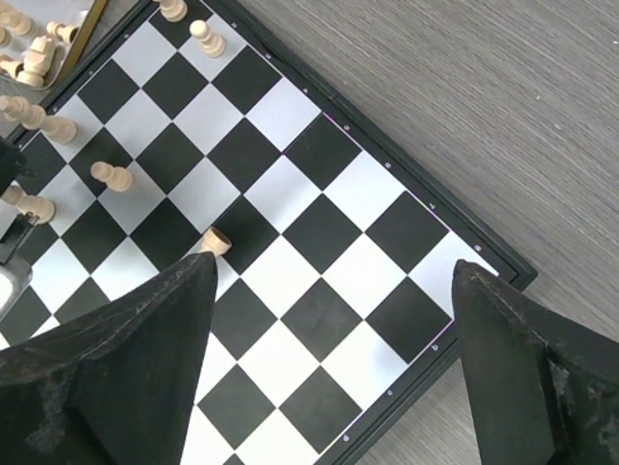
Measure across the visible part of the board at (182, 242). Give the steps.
Actual span ≈ 27.5 cm
Endpoints: (71, 142), (387, 426)
Span in the image = √((387 - 71)² + (426 - 142)²) = 425 px
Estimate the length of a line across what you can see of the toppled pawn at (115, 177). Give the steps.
Actual span ≈ 2.7 cm
Endpoints: (89, 171), (131, 182)
Span in the image = √((131 - 89)² + (182 - 171)²) = 43 px
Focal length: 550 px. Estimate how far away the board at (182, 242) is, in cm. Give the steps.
Distance = focal length · actual span / span in the image = 550 · 27.5 / 425 = 35.6 cm
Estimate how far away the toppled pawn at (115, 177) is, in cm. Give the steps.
Distance = focal length · actual span / span in the image = 550 · 2.7 / 43 = 34.5 cm
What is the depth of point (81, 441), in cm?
7.6
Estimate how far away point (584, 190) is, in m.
0.323
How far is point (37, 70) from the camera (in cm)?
39.6
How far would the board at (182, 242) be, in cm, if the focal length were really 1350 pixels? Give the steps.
Distance = focal length · actual span / span in the image = 1350 · 27.5 / 425 = 87.4 cm
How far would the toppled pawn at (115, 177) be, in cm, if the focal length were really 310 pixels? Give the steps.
Distance = focal length · actual span / span in the image = 310 · 2.7 / 43 = 19.5 cm
